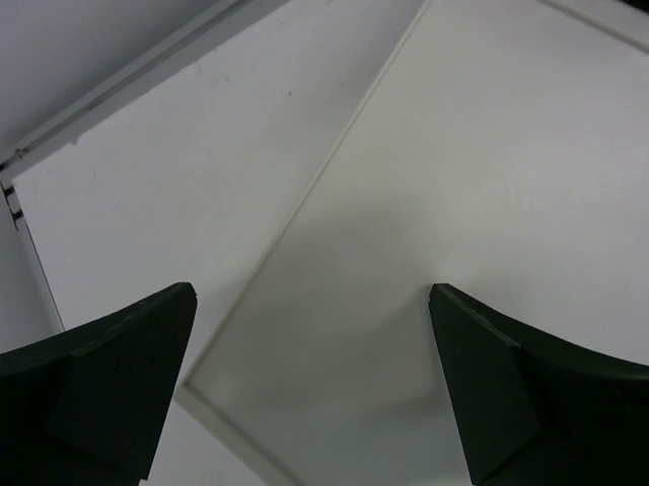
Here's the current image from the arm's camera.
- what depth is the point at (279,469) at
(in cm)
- 16.3 centimeters.
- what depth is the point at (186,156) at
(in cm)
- 35.3 centimeters.
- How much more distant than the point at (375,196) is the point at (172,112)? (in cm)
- 20.5 centimeters.
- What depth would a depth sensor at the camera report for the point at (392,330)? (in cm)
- 15.1 centimeters.
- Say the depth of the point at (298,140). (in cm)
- 32.5 centimeters.
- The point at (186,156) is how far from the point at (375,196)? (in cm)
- 25.6 centimeters.
